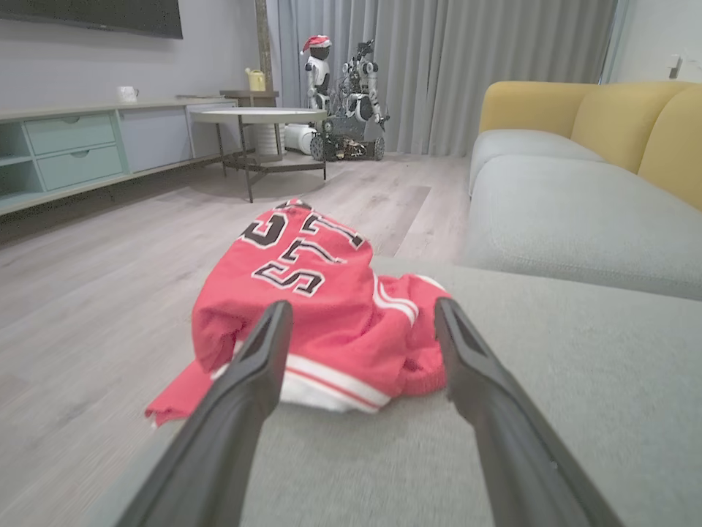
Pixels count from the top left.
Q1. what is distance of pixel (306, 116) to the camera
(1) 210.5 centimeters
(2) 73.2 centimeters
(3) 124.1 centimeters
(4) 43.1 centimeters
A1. (1)

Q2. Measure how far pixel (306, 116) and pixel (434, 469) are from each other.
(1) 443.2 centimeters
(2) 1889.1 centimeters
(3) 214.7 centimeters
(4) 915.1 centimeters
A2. (3)

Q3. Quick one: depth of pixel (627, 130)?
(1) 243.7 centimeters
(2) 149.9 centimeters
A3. (2)

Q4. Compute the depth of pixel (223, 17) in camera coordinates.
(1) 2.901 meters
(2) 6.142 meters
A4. (1)

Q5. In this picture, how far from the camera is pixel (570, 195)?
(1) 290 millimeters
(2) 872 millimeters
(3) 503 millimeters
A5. (2)

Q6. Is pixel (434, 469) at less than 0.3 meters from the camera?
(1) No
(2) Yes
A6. (2)

